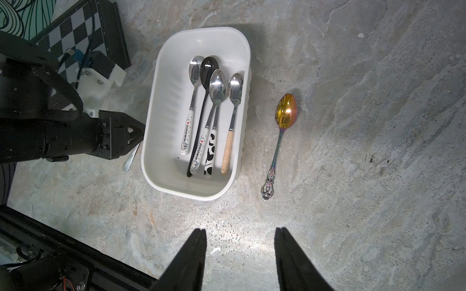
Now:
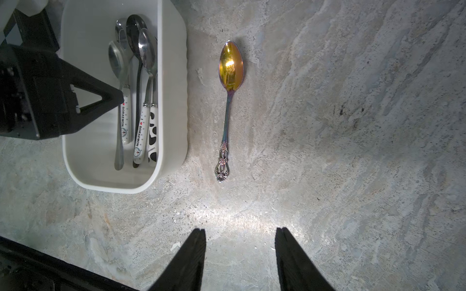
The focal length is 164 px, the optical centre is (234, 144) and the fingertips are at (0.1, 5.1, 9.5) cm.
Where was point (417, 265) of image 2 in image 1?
[424, 290]
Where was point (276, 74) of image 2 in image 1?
[321, 122]
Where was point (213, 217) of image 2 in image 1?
[255, 229]
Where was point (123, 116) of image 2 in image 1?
[186, 132]
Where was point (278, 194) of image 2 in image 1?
[314, 217]
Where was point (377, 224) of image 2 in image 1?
[394, 252]
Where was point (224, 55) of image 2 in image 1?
[284, 104]
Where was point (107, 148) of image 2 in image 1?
[166, 156]
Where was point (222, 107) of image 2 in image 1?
[273, 140]
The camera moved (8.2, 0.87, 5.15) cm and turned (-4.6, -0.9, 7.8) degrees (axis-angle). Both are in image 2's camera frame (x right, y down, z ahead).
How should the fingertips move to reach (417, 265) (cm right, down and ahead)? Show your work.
Same point in image 1: (424, 290)
Lens distortion: small, but non-square pixels can throw off triangulation
Depth by eye ~ 16.2 cm
Right of the camera ~ 18.1 cm
Down from the camera ~ 11.3 cm
Offset = (right, down, depth) - fingertips = (18.1, 11.3, 16.2) - (0.1, 5.1, 9.5) = (18.0, 6.2, 6.7) cm
Would the fingertips close on that exact spot? no
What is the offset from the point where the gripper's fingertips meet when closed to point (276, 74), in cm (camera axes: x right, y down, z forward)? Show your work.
Same point in image 1: (321, 122)
Lens distortion: small
With the camera's turn undone = (321, 122) rotated by (4.6, 0.9, -7.8) degrees = (321, 96)
Parallax in x = 321 - 276 = 45 px
Pixels from centre = 321 - 234 = 87 px
Depth = (focal length * move right - pixels from centre * move ahead) / parallax = (164 * 8.2 - 87 * 5.15) / 45 = (1344.8 - 448.05) / 45 = 896.75 / 45 = 19.9 cm
Right of the camera ~ 5.1 cm
Down from the camera ~ -7.9 cm
Offset = (right, down, depth) - fingertips = (5.1, -7.9, 19.9) - (0.1, 5.1, 9.5) = (5.0, -13.0, 10.4) cm
Would the fingertips close on that exact spot? no
